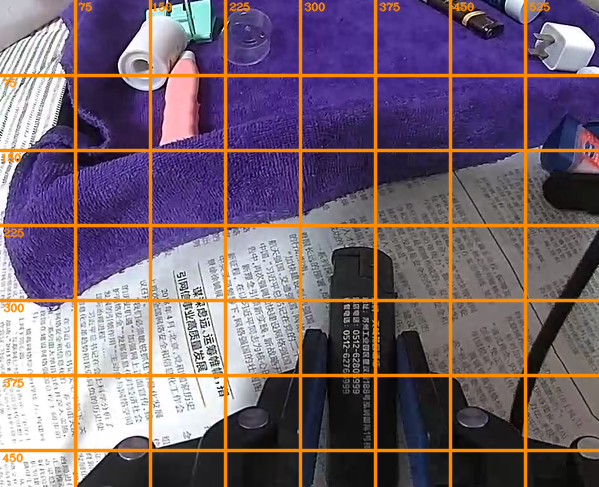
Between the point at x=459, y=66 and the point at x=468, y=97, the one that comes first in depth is the point at x=468, y=97.
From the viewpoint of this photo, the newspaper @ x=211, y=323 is 133 mm away.
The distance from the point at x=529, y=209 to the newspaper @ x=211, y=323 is 138 mm.
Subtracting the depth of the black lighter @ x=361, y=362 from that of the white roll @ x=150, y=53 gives 54 mm.
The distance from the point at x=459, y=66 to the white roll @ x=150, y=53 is 164 mm.
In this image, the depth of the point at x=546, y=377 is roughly 114 mm.
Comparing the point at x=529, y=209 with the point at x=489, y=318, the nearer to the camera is the point at x=489, y=318.
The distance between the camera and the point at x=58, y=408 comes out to 117 mm.
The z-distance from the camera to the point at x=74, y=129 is 139 mm.
